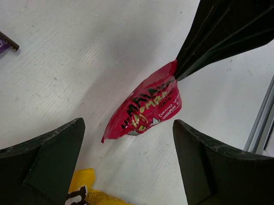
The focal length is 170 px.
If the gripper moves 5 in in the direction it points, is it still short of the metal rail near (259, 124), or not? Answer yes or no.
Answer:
no
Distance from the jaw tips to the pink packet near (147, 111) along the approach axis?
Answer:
The pink packet near (147, 111): 0.017 m.
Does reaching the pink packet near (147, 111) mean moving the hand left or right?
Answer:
Hmm, right.
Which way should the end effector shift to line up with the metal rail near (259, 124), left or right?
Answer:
That's right.
